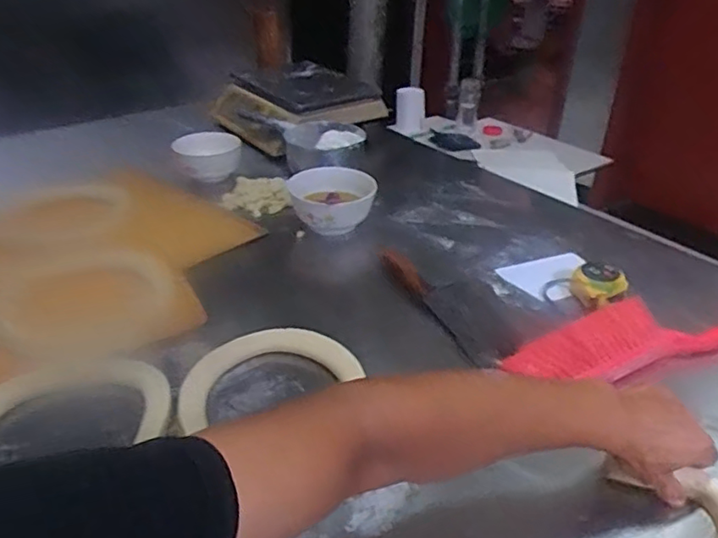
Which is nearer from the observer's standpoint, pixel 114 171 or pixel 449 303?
pixel 449 303

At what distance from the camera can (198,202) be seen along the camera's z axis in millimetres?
1177

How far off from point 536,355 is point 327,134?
807mm

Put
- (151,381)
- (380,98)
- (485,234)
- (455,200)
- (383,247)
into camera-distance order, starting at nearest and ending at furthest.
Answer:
(151,381)
(383,247)
(485,234)
(455,200)
(380,98)

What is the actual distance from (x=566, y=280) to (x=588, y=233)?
0.674 feet

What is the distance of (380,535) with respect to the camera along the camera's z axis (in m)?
0.553

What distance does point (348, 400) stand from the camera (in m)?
0.409

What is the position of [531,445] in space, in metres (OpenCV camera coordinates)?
(0.136, 0.139, 0.470)

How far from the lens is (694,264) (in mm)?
1002

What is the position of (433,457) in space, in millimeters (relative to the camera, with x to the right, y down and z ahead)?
(54, 136, 429)

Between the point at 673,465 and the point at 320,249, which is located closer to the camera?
the point at 673,465

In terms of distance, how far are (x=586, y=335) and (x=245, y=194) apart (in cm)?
69.8

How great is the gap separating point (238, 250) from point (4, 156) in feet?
2.270

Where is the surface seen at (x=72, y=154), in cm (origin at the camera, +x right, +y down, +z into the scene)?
(-65.6, -26.2, 136.3)

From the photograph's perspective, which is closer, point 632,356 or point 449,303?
point 632,356

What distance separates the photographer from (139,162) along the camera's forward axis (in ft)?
4.188

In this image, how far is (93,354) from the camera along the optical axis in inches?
29.09

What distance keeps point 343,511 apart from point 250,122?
3.389 ft

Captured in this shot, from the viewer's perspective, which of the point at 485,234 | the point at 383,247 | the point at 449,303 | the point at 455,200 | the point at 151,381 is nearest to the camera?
the point at 151,381

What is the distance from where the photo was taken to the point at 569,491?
2.011 ft

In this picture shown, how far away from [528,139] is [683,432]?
1.790 m

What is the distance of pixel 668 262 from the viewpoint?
1021mm

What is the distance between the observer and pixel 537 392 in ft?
1.560
